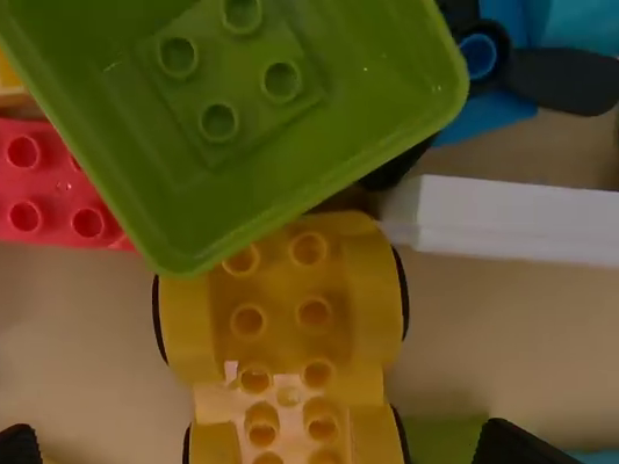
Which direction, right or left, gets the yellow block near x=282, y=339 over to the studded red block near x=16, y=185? left
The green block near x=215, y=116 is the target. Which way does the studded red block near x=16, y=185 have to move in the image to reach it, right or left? right
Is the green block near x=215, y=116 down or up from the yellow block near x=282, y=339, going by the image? up
